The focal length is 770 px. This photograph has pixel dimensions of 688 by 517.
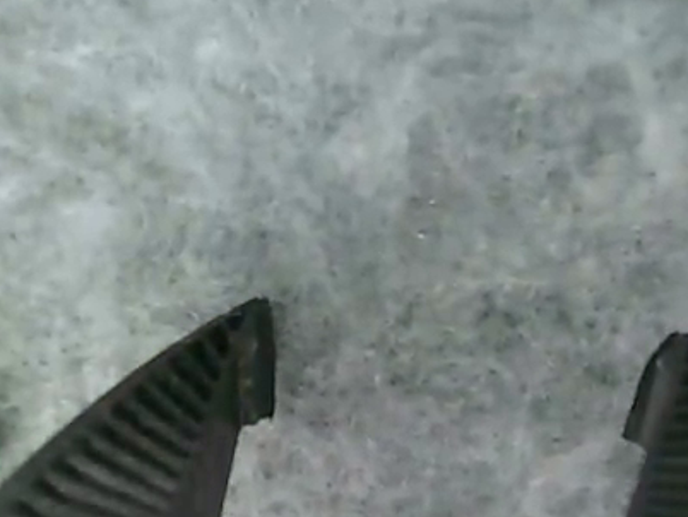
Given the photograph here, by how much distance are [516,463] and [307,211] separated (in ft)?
0.185

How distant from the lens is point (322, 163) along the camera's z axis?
0.117 metres

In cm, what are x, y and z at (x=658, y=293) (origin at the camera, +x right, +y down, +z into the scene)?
(5.1, 0.6, 12.7)

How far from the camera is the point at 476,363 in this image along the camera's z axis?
128mm

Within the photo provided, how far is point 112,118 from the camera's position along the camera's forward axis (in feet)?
0.370

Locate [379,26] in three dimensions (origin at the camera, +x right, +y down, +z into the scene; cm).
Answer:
(0.5, -3.4, 11.2)

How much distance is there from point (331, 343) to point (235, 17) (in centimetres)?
5.3

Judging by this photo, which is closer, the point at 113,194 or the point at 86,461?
the point at 86,461

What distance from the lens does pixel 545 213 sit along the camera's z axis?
122mm

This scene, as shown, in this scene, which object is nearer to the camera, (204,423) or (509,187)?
(204,423)

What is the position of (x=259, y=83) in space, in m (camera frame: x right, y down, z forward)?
(-0.013, -0.026, 0.113)

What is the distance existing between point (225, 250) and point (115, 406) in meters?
0.032

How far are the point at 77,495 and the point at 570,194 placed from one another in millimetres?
82

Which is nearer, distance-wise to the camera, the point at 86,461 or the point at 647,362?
the point at 86,461

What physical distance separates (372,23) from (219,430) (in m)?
0.061

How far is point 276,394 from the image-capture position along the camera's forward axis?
126 millimetres

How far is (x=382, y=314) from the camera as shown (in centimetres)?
12.5

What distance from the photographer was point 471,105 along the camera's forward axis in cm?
11.6

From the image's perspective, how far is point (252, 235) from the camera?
0.392 feet

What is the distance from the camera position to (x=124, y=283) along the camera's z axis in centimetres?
12.0

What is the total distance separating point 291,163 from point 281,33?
1.9 centimetres
